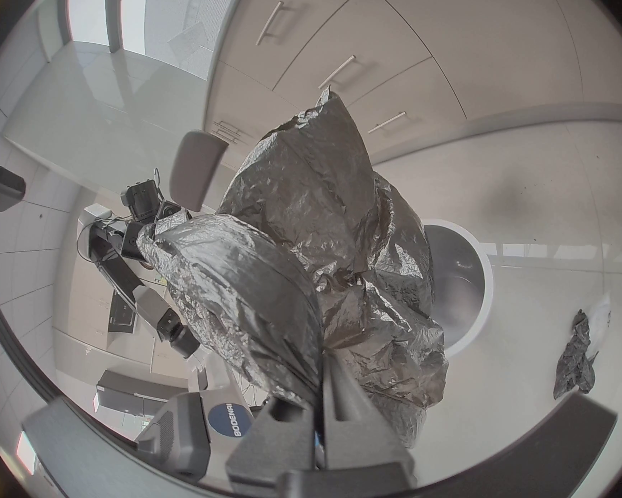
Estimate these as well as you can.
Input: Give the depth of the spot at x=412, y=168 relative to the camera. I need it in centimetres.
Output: 62.9 cm
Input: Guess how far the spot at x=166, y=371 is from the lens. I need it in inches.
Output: 61.9 in
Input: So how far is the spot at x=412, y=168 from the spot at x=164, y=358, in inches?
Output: 112.1 in
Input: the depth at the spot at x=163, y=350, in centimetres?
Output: 165.5 cm
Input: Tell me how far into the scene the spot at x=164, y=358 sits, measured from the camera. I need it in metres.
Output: 1.630 m
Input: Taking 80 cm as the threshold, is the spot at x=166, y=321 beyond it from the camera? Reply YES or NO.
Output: NO
